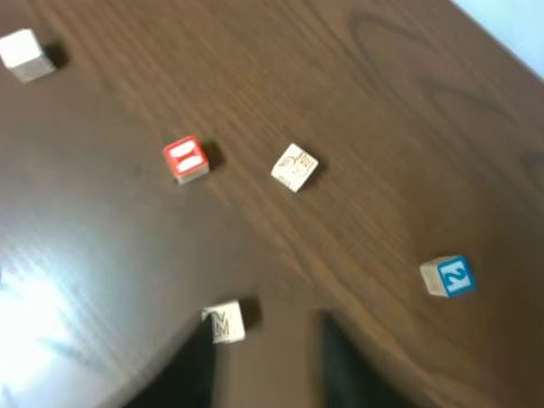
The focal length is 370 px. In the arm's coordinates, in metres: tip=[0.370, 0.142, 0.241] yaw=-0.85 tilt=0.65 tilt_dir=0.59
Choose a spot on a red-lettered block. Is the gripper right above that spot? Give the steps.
Red-lettered block: at (187, 159)
Spot straight below the gripper: (236, 299)
Error right in the image ~ -0.047 m
Error up in the image ~ 0.120 m
Image right, in the arm's axes = (cos(yaw), sin(yaw)) = (cos(-0.85), sin(-0.85)) = (0.660, -0.751)
Image up, in the arm's axes = (-sin(yaw), cos(yaw)) = (0.751, 0.660)
Move = error right * image right + error up * image up = -0.047 * (0.660, -0.751) + 0.120 * (0.751, 0.660) = (0.059, 0.114) m
New position = tip + move = (0.370, 0.142) + (0.059, 0.114) = (0.429, 0.256) m
Distance to move = sqrt(0.059**2 + 0.114**2) = 0.128 m
Lined up (within 0.02 m)? 0.128 >= 0.02, so no
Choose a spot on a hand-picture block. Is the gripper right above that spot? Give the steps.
Hand-picture block: at (445, 271)
Spot straight below the gripper: (236, 299)
Error right in the image ~ 0.185 m
Error up in the image ~ 0.025 m
Image right, in the arm's axes = (cos(yaw), sin(yaw)) = (cos(-0.85), sin(-0.85)) = (0.660, -0.751)
Image up, in the arm's axes = (-sin(yaw), cos(yaw)) = (0.751, 0.660)
Move = error right * image right + error up * image up = 0.185 * (0.660, -0.751) + 0.025 * (0.751, 0.660) = (0.141, -0.122) m
New position = tip + move = (0.370, 0.142) + (0.141, -0.122) = (0.511, 0.020) m
Distance to move = sqrt(0.141**2 + (-0.122)**2) = 0.186 m
Lined up (within 0.02 m)? 0.186 >= 0.02, so no
